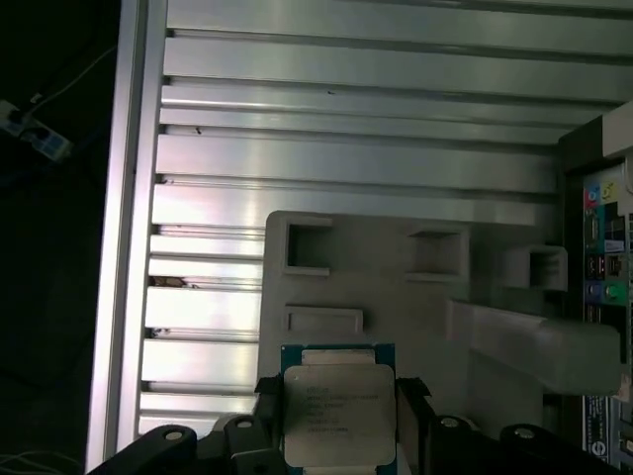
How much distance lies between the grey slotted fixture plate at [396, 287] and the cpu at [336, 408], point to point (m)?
0.164
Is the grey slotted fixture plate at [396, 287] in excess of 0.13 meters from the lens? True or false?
True.
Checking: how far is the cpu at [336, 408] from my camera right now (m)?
0.143
